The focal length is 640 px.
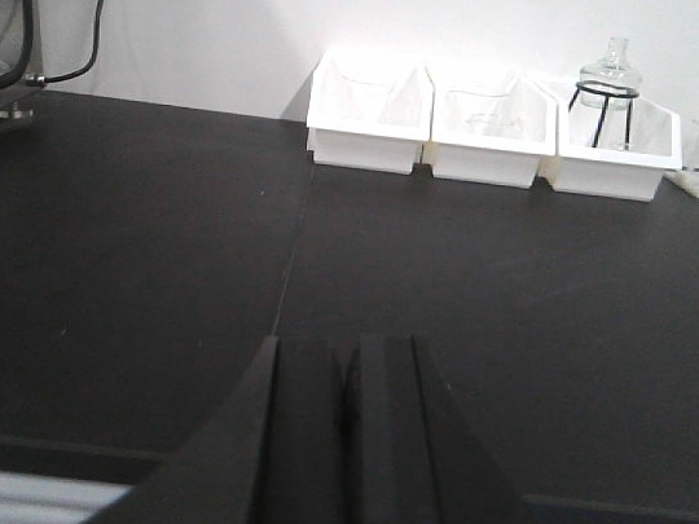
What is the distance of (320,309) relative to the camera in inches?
19.92

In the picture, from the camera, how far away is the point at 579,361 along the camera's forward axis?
48.5 centimetres

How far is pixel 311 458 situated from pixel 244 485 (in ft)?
0.05

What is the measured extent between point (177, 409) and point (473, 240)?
0.37 metres

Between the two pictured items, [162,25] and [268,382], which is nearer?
[268,382]

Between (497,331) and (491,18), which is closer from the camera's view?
(497,331)

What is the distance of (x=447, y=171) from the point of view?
835 mm

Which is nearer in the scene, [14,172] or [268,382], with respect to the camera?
[268,382]

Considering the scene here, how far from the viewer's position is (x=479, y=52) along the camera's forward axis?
96.3 centimetres

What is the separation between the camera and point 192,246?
1.895 ft

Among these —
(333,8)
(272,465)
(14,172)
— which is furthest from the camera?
(333,8)

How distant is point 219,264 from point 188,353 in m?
0.13

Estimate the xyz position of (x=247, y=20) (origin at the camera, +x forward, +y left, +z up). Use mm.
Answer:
(944, 153, 364)

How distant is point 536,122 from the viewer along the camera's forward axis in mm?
843

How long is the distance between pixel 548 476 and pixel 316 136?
54.1 centimetres

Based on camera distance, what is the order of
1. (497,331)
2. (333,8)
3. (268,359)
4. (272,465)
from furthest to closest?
(333,8) → (497,331) → (268,359) → (272,465)

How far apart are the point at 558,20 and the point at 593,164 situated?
0.866ft

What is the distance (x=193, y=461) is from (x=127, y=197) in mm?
621

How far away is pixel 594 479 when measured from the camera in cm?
38.1

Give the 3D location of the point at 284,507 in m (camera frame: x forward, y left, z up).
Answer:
(0.082, 0.008, -0.030)

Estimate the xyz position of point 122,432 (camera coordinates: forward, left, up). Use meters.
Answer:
(0.369, 0.128, -0.096)

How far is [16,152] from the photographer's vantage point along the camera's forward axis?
29.23 inches

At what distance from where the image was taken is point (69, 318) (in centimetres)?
46.0
